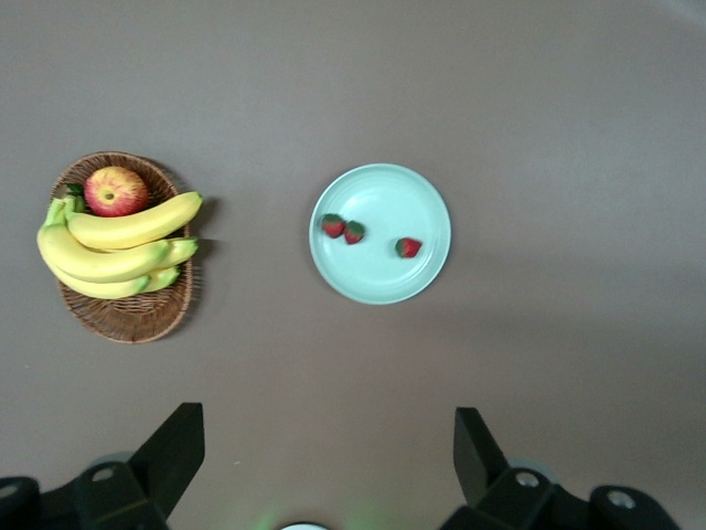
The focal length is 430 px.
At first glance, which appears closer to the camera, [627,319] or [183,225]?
[183,225]

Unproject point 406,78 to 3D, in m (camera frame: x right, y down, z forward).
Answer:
(0.070, -0.268, 0.599)

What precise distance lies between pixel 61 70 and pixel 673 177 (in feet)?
2.935

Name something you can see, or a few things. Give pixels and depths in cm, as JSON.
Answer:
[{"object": "basket", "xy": [134, 322], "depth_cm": 65.5}]

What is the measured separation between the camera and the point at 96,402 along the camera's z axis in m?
0.698

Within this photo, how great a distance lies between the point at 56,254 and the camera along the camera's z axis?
1.811ft

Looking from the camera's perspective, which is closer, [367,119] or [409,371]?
[367,119]

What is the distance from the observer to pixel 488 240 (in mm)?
632

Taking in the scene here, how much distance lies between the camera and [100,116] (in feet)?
2.034

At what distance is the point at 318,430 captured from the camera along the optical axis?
2.269ft

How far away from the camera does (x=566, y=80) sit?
59.2 cm

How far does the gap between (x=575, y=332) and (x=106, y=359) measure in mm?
741

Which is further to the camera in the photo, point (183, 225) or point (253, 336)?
point (253, 336)

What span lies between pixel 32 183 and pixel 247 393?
0.457 metres

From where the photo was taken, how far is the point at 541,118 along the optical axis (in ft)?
1.973

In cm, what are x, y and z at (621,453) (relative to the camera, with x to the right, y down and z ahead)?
(42.6, 29.5, 68.1)

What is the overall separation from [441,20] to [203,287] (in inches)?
20.39

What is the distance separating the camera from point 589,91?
59.3 centimetres
